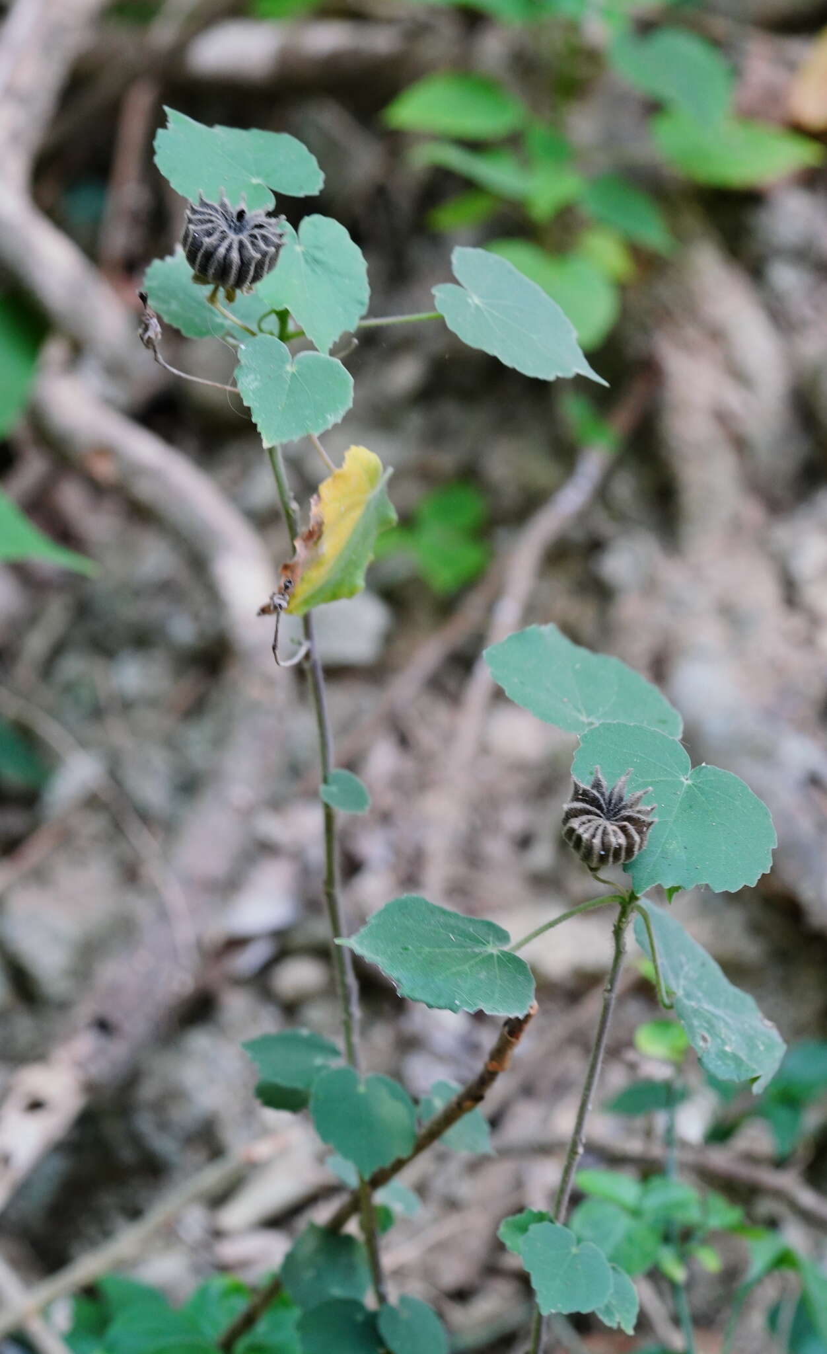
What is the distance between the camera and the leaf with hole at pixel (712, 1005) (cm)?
25.2
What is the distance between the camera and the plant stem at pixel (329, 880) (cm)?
28.2
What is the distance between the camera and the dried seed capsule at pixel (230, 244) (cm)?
22.6
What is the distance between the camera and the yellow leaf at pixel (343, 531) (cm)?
24.0
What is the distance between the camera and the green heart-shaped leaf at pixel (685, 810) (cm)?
22.7
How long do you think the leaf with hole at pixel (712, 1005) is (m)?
0.038
